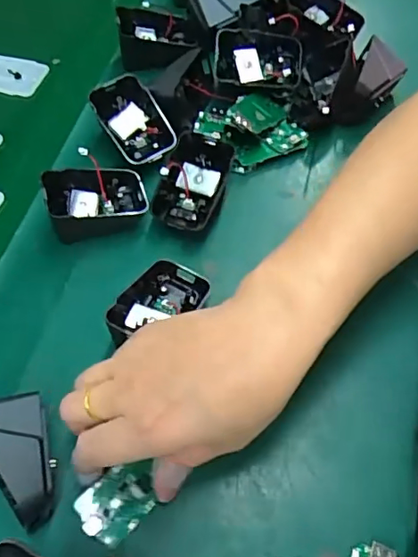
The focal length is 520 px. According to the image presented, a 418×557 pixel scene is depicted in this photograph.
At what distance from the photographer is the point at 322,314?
9.46 inches

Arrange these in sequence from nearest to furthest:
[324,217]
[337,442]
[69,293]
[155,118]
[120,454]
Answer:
[120,454] < [324,217] < [337,442] < [69,293] < [155,118]

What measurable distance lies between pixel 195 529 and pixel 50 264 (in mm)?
199

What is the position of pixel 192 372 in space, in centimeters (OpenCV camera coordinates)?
(-0.7, 4.3, 23.5)

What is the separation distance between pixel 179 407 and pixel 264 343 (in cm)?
4.8

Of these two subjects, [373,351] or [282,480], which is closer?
[282,480]

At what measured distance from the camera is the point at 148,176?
380 millimetres

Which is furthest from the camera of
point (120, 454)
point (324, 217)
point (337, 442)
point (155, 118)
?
point (155, 118)

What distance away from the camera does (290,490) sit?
0.942ft

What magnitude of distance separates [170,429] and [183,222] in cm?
17.9

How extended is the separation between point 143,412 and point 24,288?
6.56 inches

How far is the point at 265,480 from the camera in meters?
0.289

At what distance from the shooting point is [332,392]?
0.317m

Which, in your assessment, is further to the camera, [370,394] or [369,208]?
[370,394]

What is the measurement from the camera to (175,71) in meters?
0.405

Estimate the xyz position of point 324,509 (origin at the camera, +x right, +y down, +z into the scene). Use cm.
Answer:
(6.3, 12.6, 28.2)

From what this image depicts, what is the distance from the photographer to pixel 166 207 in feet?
1.210

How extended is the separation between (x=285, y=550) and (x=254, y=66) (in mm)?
354

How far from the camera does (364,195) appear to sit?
0.275 metres

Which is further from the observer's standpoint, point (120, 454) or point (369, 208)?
point (369, 208)

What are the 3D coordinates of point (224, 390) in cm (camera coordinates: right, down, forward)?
(0.7, 5.0, 23.0)

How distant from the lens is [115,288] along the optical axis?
366 mm

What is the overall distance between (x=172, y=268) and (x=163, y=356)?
0.101m
